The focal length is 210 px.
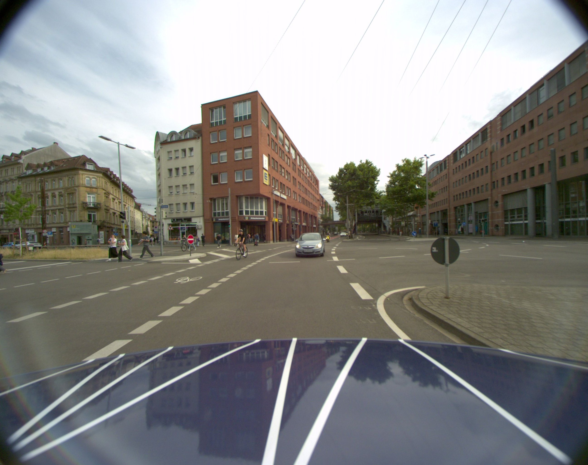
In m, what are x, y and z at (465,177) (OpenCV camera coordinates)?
(36.54, -12.16, 44.29)

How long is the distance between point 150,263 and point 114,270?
1.60m

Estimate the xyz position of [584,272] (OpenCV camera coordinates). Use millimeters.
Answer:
(10098, 1316, 7208)

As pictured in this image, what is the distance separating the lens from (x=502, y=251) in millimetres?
13086

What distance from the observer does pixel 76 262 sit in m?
13.4

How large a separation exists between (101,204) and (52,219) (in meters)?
11.9

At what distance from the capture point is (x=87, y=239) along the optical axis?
122 ft

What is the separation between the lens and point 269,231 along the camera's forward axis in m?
33.8

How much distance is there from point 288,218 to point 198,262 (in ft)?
109

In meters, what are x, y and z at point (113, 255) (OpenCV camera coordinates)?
(-11.54, 1.32, 13.14)

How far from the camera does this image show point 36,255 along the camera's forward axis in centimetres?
1632

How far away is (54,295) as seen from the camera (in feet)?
21.1

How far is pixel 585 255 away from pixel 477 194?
122ft

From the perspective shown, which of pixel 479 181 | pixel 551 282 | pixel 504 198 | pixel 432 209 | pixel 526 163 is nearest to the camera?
pixel 551 282

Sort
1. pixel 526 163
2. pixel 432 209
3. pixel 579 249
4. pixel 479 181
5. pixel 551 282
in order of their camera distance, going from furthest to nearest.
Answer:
pixel 432 209
pixel 479 181
pixel 526 163
pixel 579 249
pixel 551 282

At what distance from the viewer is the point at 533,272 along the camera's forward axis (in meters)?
7.57

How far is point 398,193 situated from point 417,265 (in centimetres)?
4150

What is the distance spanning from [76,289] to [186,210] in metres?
29.9

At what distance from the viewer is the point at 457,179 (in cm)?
4776

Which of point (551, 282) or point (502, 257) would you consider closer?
point (551, 282)

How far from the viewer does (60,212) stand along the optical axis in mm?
42694

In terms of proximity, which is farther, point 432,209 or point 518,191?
point 432,209

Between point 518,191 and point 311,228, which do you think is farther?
point 311,228
